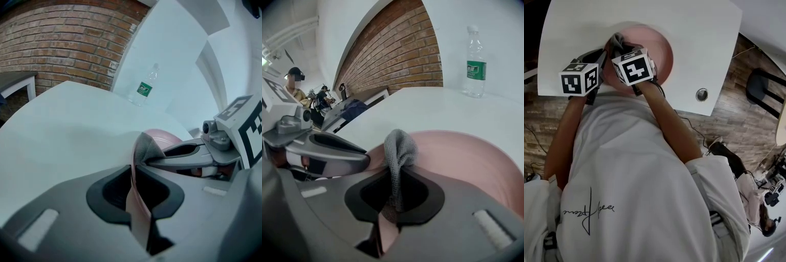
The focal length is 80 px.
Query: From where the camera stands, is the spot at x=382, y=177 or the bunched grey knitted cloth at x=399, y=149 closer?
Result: The spot at x=382, y=177.
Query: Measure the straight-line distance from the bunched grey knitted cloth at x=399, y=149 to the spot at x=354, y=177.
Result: 6.6 cm.
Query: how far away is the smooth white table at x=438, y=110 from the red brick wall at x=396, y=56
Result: 63.3 cm.
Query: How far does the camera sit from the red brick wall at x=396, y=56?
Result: 48.1 cm.
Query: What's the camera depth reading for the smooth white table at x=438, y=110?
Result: 19.2 cm.
